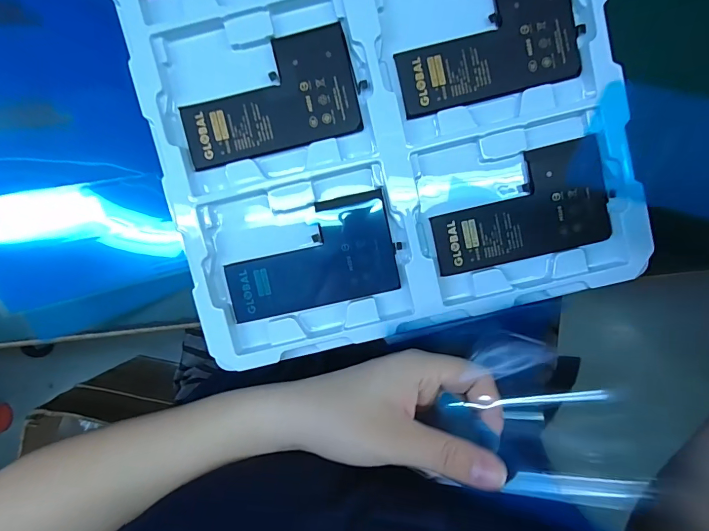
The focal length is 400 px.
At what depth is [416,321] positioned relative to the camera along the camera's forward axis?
251 millimetres

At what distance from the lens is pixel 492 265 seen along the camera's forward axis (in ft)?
0.830

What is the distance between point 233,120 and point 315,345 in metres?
0.150

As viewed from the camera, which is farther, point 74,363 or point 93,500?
point 74,363

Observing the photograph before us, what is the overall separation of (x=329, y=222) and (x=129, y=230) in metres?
0.130

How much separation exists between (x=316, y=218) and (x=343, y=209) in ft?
0.059

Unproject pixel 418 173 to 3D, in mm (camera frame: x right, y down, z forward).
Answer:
(40, -57, 248)

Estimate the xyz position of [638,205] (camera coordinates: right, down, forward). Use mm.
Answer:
(172, -36, 240)

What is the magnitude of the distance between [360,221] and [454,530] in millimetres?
170

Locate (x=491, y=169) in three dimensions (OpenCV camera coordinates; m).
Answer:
(0.087, -0.061, 0.252)

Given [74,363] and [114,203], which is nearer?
[114,203]

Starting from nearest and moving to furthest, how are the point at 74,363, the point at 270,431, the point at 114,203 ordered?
the point at 270,431 < the point at 114,203 < the point at 74,363

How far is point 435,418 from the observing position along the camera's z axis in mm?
246

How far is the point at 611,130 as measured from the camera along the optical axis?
24.0 cm

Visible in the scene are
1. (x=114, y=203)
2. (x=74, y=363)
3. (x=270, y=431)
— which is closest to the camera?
(x=270, y=431)

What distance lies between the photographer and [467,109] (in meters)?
0.243

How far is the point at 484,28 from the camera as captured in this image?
240 millimetres

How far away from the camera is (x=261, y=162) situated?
0.247 meters

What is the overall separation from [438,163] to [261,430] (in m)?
0.195

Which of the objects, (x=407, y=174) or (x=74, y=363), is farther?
(x=74, y=363)

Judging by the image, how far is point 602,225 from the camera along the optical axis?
0.822ft

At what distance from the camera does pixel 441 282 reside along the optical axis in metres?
0.257

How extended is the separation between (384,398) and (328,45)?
21.0cm
